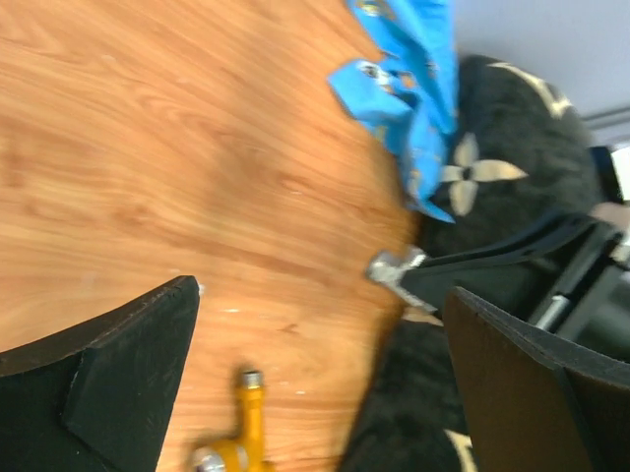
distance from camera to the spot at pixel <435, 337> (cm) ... 52
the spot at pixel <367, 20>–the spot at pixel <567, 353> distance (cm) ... 60
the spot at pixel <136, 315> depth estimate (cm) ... 11
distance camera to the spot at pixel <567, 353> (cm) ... 9
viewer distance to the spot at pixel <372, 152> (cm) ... 58
